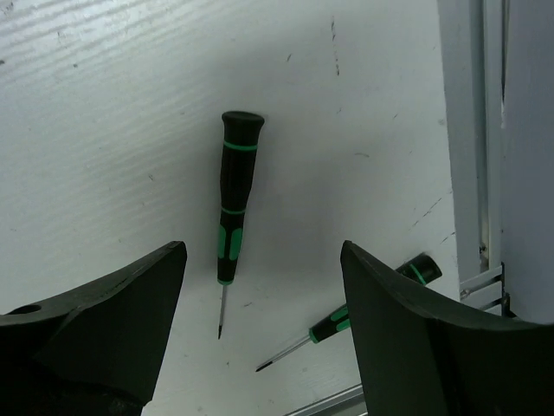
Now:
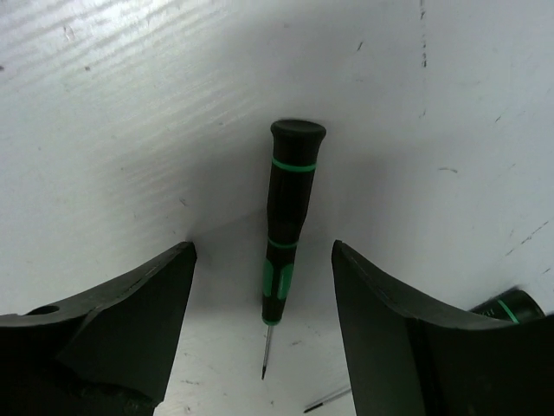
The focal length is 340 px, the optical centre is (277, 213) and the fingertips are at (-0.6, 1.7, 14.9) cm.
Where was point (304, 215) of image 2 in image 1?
[249, 186]
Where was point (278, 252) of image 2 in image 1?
[230, 218]
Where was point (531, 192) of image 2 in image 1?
[426, 174]
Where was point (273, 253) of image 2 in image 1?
[226, 219]
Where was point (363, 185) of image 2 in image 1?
[296, 165]
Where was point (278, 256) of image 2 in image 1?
[229, 221]
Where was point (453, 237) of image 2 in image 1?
[371, 210]
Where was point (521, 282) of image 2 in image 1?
[427, 249]
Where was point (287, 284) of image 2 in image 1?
[238, 247]
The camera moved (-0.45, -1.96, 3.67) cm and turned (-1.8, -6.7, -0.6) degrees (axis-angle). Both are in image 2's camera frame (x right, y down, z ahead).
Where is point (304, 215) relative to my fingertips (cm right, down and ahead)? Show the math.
Match in image 1: (249, 186)
Lens distortion: small
Without the rotation = (249, 186) rotated by (1.8, 6.7, 0.6) degrees = (289, 175)
Parallax in y = 175 - 215 = -40 px
Pixels from centre = 175 - 213 = -38 px
Depth = (focal length * move down - pixels from centre * move ahead) / parallax = (340 * (-1.96) - (-38) * 3.67) / (-40) = (-666.4 - (-139.46)) / (-40) = -526.94 / (-40) = 13.2 cm
Right of the camera = (x - centre x) * depth / focal length = (304 - 277) * 13.2 / 340 = 1.0 cm
Down from the camera = (y - centre y) * depth / focal length = (215 - 213) * 13.2 / 340 = 0.1 cm
From the fingertips = (right, down, depth) - fingertips = (1.0, 0.1, 13.2) - (-0.6, 1.7, 14.9) = (1.6, -1.6, -1.7) cm
Between the fingers? no
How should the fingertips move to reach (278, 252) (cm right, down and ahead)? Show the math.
Match in image 1: (230, 218)
Lens distortion: small
Without the rotation = (230, 218) rotated by (1.8, 6.7, 0.6) degrees = (270, 207)
Parallax in y = 207 - 252 = -45 px
Pixels from centre = 207 - 213 = -6 px
Depth = (focal length * move down - pixels from centre * move ahead) / parallax = (340 * (-1.96) - (-6) * 3.67) / (-45) = (-666.4 - (-22.02)) / (-45) = -644.38 / (-45) = 14.3 cm
Right of the camera = (x - centre x) * depth / focal length = (278 - 277) * 14.3 / 340 = 0.0 cm
Down from the camera = (y - centre y) * depth / focal length = (252 - 213) * 14.3 / 340 = 1.6 cm
From the fingertips = (right, down, depth) - fingertips = (0.0, 1.6, 14.3) - (-0.6, 1.7, 14.9) = (0.6, -0.1, -0.6) cm
Between the fingers? yes
